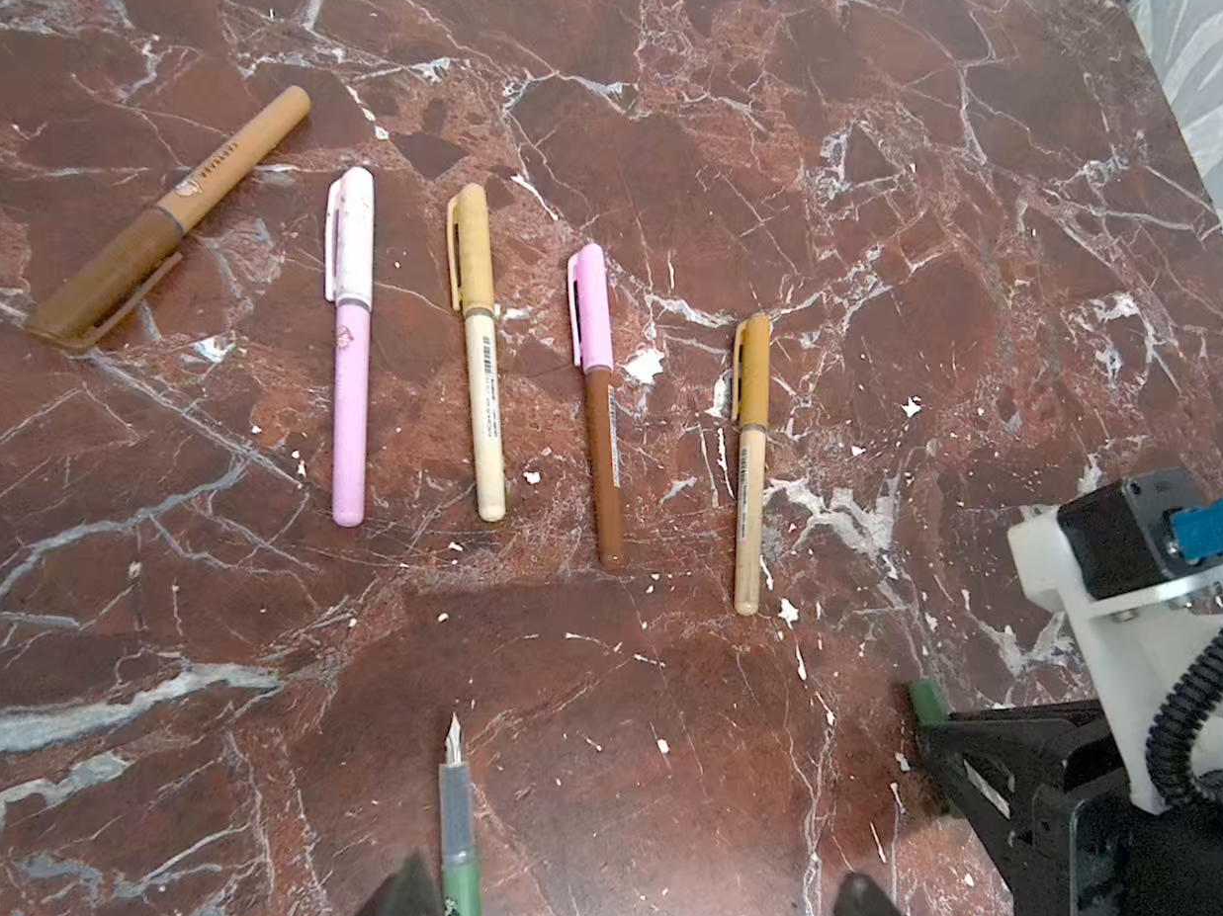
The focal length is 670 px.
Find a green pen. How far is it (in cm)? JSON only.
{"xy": [457, 787], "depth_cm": 22.6}
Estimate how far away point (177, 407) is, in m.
0.23
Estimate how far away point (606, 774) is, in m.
0.25
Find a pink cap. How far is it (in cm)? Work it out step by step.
Location: (588, 263)
Opposite edges: (583, 248), (594, 368)
Span in pixels = sqrt((594 - 583)^2 + (368 - 248)^2) = 121 px
True span: about 5.5 cm
Depth = focal length * true span / span in pixels = 670 * 5.5 / 121 = 30.5 cm
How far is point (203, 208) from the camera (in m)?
0.25
